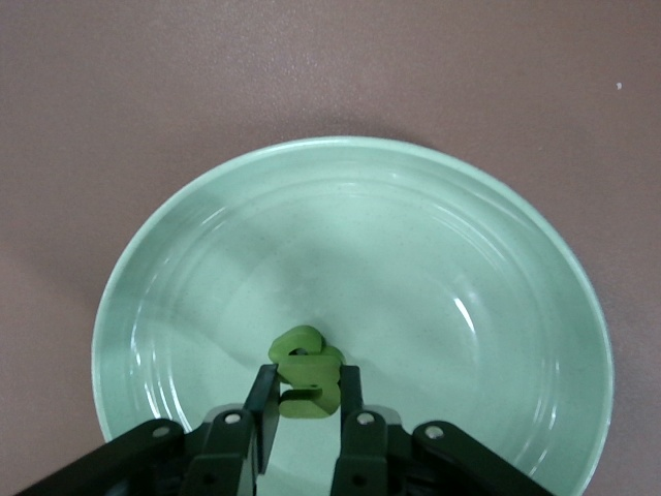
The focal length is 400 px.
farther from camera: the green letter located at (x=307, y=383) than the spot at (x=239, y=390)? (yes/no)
No
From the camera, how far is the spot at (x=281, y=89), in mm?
Approx. 156 mm
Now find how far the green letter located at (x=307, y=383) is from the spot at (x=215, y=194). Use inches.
Approx. 3.1 in
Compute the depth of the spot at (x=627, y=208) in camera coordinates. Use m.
Approx. 0.158 m
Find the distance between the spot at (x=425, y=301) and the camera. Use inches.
Approx. 6.6 in
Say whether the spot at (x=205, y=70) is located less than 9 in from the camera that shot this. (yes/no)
Yes
